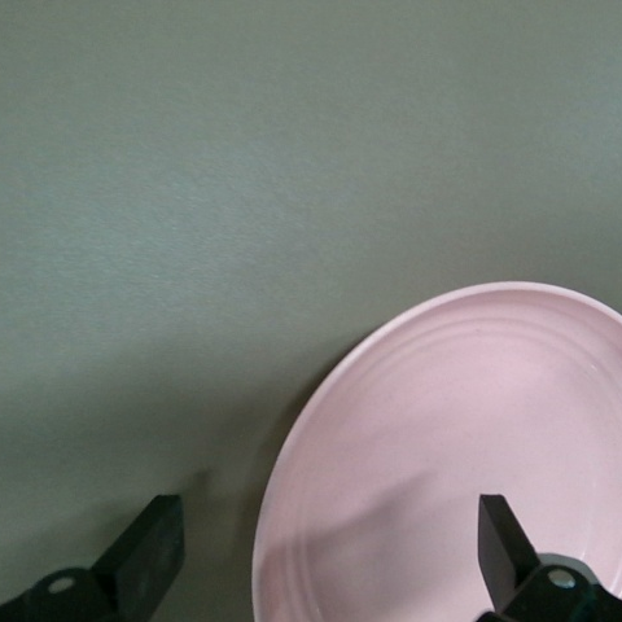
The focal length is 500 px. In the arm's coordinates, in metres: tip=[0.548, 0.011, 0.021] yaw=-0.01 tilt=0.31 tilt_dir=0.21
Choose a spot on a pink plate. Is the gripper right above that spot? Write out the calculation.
Pink plate: pixel (502, 428)
Spot straight below the gripper: (317, 483)
Offset right in the image ≈ 0.083 m
Offset up in the image ≈ 0.012 m
Image right, in the arm's axes = (cos(yaw), sin(yaw)) = (cos(-0.01), sin(-0.01)) = (1.000, -0.010)
Image up, in the arm's axes = (-sin(yaw), cos(yaw)) = (0.010, 1.000)
Move = offset right × image right + offset up × image up = 0.083 × (1.000, -0.010) + 0.012 × (0.010, 1.000) = (0.083, 0.011) m
Goal = tip + move = (0.548, 0.011) + (0.083, 0.011) = (0.631, 0.022) m
Distance to move = √(0.083² + 0.011²) = 0.084 m
Lined up (within 0.02 m)? 0.084 ≥ 0.02, so no
